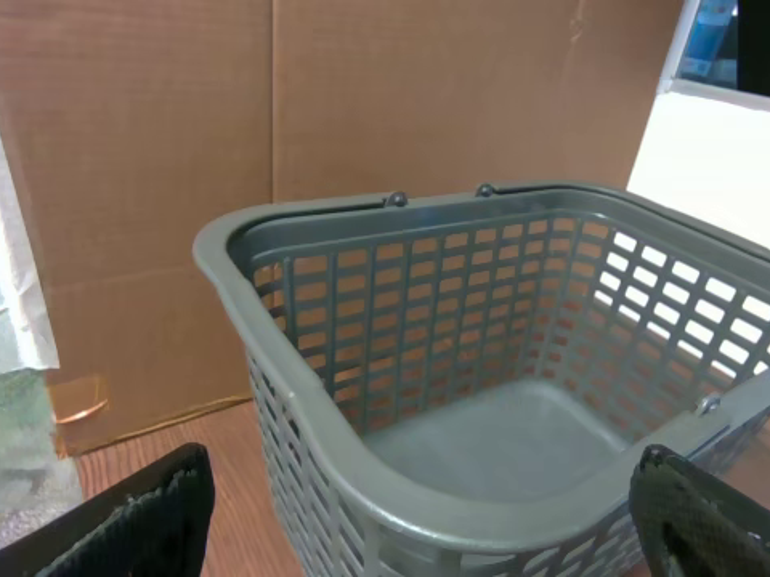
How far to the left or right of where the gripper is pointing is the cardboard box located at (188, 111)? Give it in cm. left: 18.6cm
The cardboard box located at (188, 111): how far in front of the fingers, along the direction the hand points? Give it in cm. ~36.4cm
